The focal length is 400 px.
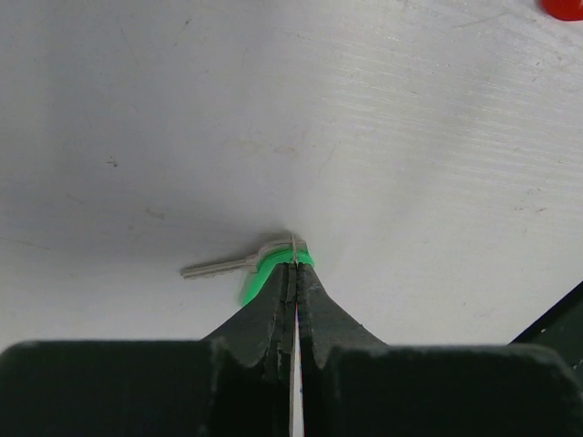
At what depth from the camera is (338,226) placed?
0.156 m

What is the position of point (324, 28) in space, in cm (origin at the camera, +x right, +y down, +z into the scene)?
(0.9, -5.0, 10.4)

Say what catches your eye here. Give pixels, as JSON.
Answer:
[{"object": "thin keyring", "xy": [294, 245]}]

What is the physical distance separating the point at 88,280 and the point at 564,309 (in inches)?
10.46

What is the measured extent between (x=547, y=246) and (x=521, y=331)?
0.287ft

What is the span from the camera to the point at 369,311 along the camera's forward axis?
0.203m

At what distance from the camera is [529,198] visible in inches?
6.34

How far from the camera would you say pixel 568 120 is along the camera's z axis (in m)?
0.136

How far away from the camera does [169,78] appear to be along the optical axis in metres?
0.108

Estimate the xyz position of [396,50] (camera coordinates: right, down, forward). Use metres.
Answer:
(0.030, -0.047, 0.111)

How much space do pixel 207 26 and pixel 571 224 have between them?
0.577ft

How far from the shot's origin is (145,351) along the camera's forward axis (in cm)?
3.3

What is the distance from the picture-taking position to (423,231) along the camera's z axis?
0.166 metres

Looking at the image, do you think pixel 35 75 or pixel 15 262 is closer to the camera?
pixel 35 75

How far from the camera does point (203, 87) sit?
0.111m

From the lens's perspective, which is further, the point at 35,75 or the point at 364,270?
the point at 364,270

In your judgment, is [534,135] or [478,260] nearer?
[534,135]

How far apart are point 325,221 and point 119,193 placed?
7.4 centimetres
